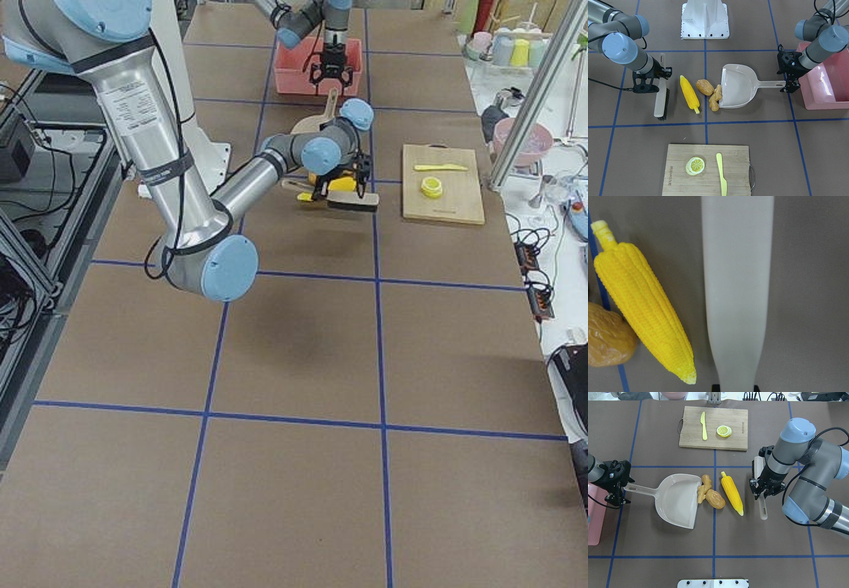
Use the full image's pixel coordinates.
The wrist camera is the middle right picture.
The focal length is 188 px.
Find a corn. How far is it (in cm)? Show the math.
Pixel: (641, 309)
Edge pixels: (594, 222), (692, 383)
Size in the image = √((692 - 594)² + (383 - 222)²) = 188 px
Physical size ≈ 21.1 cm
Distance from the camera = focal length · physical size / size in the image = 188 · 21.1 / 188 = 21.1 cm
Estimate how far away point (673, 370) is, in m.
0.221
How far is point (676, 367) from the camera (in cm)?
21.8
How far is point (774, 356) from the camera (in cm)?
23.4
